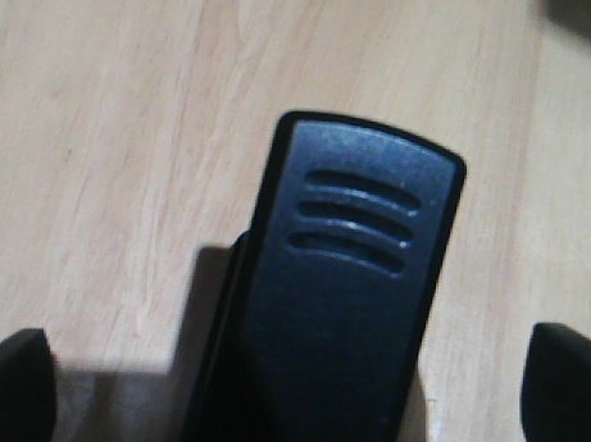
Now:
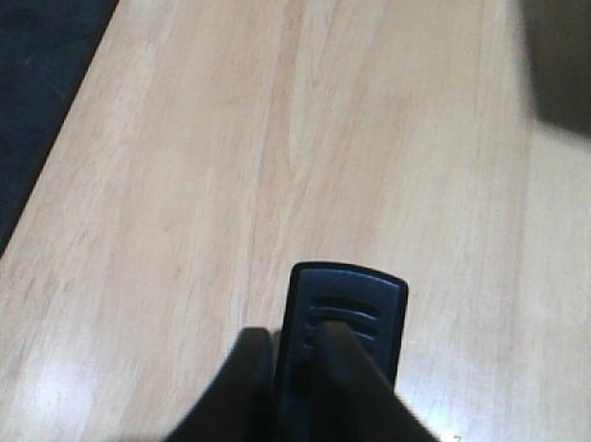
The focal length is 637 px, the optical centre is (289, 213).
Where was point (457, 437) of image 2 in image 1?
[431, 400]
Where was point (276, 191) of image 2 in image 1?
[217, 63]
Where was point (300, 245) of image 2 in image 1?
[245, 137]
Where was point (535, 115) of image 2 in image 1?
[547, 14]
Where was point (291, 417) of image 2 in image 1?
moved
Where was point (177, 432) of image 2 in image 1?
on the gripper
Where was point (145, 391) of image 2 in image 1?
[5, 315]
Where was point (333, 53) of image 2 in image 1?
out of view
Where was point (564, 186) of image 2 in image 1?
[576, 102]
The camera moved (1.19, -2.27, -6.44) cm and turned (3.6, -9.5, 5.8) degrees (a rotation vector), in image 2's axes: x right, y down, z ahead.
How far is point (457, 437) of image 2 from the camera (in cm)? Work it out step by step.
In image 1: (431, 400)
Lens distortion: small
Without the rotation = (431, 400) rotated by (-3.6, 9.5, -5.8) degrees = (574, 434)
Parallax in x = 574 - 457 = 117 px
Pixels from centre = 574 - 289 = 285 px
Depth = (focal length * move right - pixels from centre * move ahead) / parallax = (637 * 1.19 - 285 * (-6.44)) / 117 = (758.03 - (-1835.4)) / 117 = 2593.43 / 117 = 22.2 cm
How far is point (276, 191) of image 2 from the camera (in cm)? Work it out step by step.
In image 1: (217, 63)
Lens distortion: small
Without the rotation = (217, 63) rotated by (-3.6, 9.5, -5.8) degrees = (311, 108)
Parallax in y = 108 - 191 = -83 px
Pixels from centre = 108 - 213 = -105 px
Depth = (focal length * move down - pixels from centre * move ahead) / parallax = (637 * (-2.27) - (-105) * (-6.44)) / (-83) = (-1445.99 - 676.2) / (-83) = -2122.19 / (-83) = 25.6 cm
